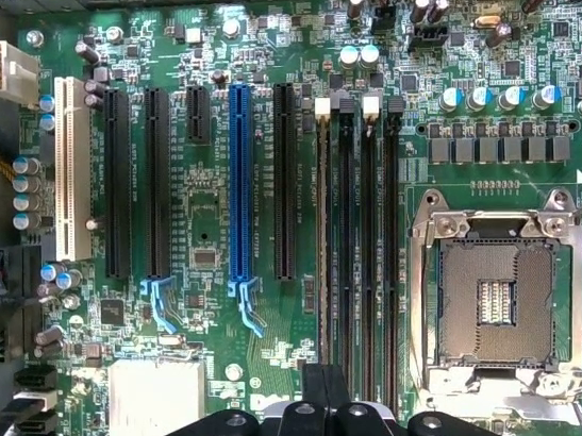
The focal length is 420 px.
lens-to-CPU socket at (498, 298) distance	191 mm
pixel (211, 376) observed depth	204 mm
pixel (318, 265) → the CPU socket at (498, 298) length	83 mm
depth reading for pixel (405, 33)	194 mm
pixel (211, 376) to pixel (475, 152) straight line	164 mm
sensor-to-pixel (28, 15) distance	209 mm
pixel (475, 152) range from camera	189 mm
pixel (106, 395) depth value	208 mm
